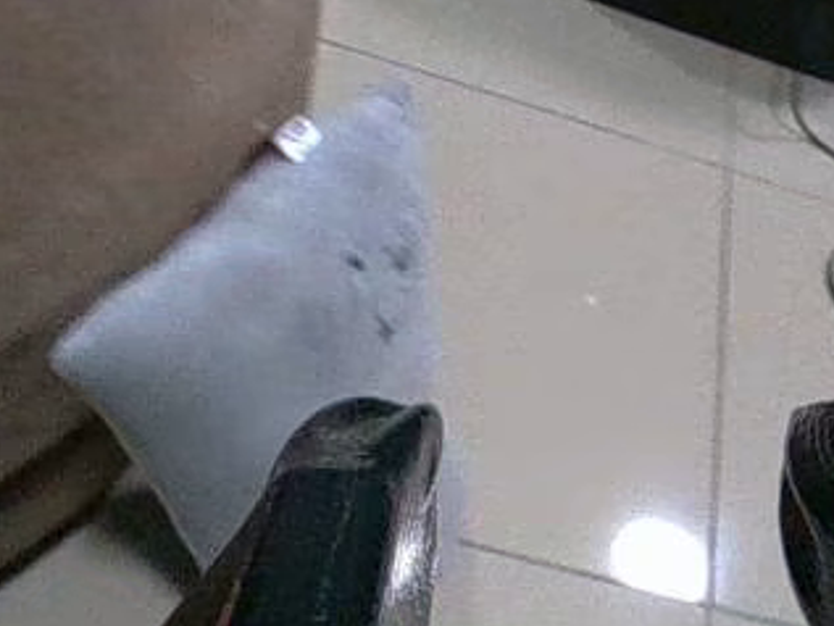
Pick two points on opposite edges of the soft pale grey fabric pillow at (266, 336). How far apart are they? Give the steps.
Actual size ≈ 21.5 cm
Endpoints: (123, 444), (426, 217)
Apparent size = √((426 − 123)² + (444 − 217)²) = 379 px
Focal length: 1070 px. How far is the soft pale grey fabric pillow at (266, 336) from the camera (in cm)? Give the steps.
Distance from the camera = focal length × actual size ÷ apparent size = 1070 × 21.5 ÷ 379 = 60.7 cm
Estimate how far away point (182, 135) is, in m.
0.60
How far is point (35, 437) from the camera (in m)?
0.61
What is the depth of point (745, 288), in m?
1.08
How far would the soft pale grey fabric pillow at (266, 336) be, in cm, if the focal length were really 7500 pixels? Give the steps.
Distance from the camera = focal length × actual size ÷ apparent size = 7500 × 21.5 ÷ 379 = 425.5 cm
